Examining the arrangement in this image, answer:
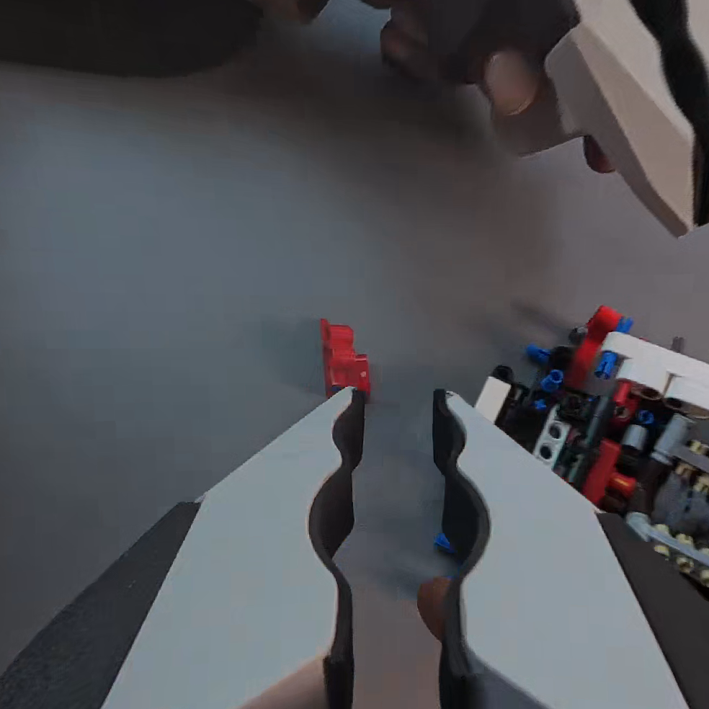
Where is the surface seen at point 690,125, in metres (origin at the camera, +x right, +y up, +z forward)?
(0.093, 0.061, 0.164)

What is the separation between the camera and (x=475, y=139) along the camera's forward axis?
26.5 cm

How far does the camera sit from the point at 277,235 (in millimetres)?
243

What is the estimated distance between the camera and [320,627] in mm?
70

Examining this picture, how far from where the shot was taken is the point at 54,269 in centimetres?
23.5

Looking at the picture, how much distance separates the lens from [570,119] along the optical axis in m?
0.183

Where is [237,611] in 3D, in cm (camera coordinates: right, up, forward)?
(-1.5, -3.4, 7.3)

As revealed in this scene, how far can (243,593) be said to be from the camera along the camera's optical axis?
76mm

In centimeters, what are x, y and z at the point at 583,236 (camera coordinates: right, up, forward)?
(9.7, 4.6, 24.5)

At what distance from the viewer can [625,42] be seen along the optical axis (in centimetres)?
16.1

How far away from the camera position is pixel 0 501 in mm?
198

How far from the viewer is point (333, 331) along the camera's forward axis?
0.207m
